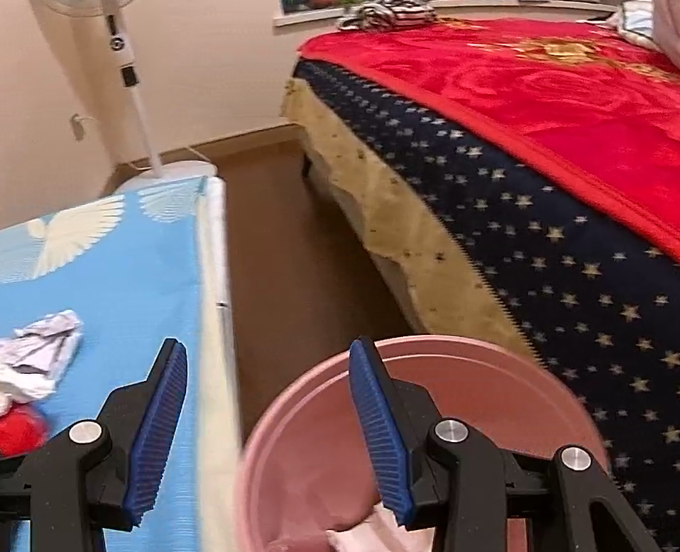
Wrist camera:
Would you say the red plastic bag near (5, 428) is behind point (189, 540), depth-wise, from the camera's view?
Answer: Yes.
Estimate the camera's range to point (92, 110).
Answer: 1.328 meters.
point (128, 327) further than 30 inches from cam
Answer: No.
